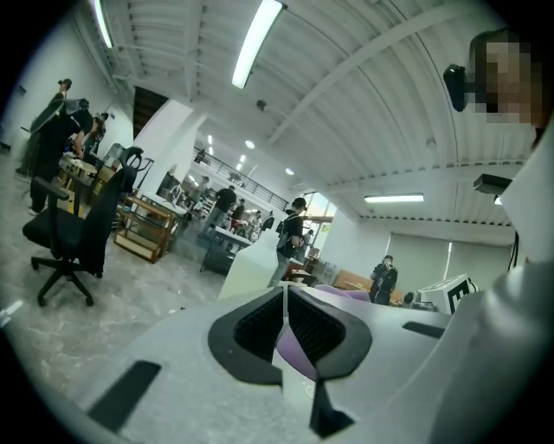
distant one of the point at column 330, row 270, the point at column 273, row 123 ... The point at column 330, row 270
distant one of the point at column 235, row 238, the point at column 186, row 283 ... The point at column 235, row 238
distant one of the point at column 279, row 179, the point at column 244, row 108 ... The point at column 279, row 179
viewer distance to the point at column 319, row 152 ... 234 cm
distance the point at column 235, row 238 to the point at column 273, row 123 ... 217 cm
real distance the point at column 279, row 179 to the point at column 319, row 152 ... 302 cm
